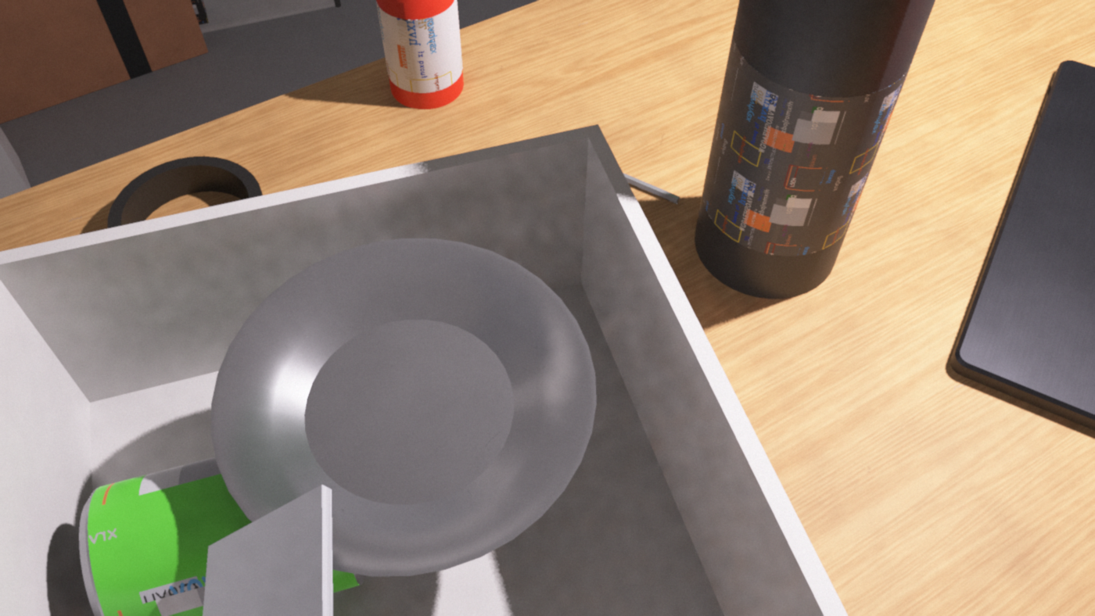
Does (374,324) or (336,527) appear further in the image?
(374,324)

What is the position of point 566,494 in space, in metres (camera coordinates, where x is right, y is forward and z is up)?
(0.010, 0.488, -0.096)

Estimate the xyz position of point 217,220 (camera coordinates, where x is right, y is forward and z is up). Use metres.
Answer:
(-0.155, 0.446, 0.041)

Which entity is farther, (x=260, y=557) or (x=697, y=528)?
(x=697, y=528)

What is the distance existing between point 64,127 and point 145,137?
0.605 feet

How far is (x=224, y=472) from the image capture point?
0.39 meters

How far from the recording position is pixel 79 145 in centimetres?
201.0

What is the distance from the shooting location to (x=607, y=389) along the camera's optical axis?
526mm

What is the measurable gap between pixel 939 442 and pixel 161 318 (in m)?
0.41

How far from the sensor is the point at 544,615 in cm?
45.0

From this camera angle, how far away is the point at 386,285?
0.45 metres

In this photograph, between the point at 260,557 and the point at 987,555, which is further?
the point at 987,555

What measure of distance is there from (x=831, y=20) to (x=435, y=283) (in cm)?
21.5

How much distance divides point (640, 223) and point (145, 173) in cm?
33.6

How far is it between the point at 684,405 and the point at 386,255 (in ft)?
0.52

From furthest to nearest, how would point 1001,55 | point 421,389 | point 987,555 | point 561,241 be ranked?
point 1001,55 > point 561,241 > point 987,555 > point 421,389

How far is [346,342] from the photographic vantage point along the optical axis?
0.45 meters

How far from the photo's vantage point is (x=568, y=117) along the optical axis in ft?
2.18

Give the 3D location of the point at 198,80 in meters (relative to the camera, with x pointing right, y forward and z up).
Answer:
(-0.787, 2.140, 0.514)

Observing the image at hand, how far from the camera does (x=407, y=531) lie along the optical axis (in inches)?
15.23

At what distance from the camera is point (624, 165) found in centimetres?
63.7

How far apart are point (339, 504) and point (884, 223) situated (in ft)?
1.28

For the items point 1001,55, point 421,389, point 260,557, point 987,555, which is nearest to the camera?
point 260,557
